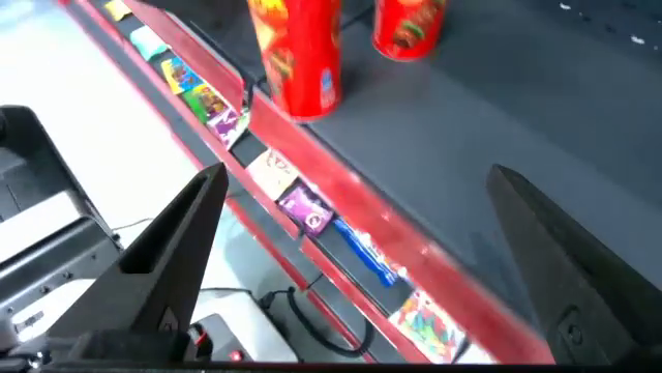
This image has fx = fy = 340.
**Which is more close to camera, point (266, 348) or point (283, 108)?**
point (283, 108)

**Which is closest to the camera between point (257, 264) and point (321, 223)?**
point (321, 223)

**What's the length of the vector from point (47, 36) to point (394, 56) in m? Just the number.**
2.153

